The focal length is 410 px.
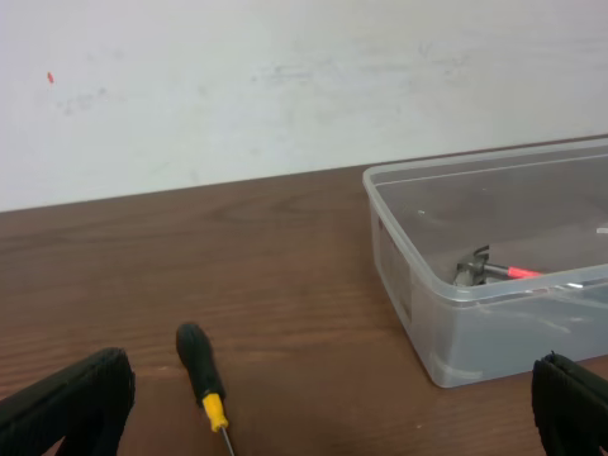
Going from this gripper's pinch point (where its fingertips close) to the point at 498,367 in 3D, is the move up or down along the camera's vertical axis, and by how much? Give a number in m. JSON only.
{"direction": "down", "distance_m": 0.064}

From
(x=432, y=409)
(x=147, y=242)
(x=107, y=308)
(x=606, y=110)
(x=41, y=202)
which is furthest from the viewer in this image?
(x=606, y=110)

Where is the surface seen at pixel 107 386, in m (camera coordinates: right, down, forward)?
(-0.041, 0.034, 0.089)

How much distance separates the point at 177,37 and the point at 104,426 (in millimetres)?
501

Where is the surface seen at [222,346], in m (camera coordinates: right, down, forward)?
(-0.065, 0.096, 0.338)

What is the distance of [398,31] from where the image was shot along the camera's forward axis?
1.728ft

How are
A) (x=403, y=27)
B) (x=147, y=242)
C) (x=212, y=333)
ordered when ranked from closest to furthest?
(x=212, y=333) → (x=147, y=242) → (x=403, y=27)

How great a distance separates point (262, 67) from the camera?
1.725 feet

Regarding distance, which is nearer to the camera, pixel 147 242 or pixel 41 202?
pixel 147 242

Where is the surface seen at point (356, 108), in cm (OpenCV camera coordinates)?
(7.4, -16.6, 56.6)

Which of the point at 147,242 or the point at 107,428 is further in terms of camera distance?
the point at 147,242

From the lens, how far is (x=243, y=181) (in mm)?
599

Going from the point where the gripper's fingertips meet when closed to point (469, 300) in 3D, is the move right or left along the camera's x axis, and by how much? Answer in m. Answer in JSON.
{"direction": "right", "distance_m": 0.087}

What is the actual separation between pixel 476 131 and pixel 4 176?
65.2cm

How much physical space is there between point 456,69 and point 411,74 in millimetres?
67

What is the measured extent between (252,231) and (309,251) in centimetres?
8.3

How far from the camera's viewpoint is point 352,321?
0.350 metres

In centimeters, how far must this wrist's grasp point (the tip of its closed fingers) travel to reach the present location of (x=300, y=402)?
21.1

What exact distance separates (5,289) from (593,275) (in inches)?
20.15

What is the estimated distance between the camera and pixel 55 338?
363 mm

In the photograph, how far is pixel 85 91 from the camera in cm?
51.3

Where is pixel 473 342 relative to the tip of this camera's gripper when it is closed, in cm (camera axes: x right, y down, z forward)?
(10.2, 3.9, 15.9)

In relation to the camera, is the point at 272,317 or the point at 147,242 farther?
the point at 147,242

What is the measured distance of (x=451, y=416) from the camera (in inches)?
10.45

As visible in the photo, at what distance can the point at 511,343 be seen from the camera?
261 mm

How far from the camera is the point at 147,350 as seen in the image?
0.342 metres

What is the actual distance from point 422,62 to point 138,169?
1.342ft
